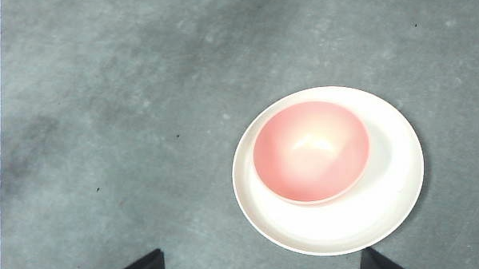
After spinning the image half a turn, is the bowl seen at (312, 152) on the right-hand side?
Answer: No.
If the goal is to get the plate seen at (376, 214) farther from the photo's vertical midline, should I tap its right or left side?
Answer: Left.
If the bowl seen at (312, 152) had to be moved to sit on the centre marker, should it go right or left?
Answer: Left.
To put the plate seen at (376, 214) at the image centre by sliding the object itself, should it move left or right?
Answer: Left.
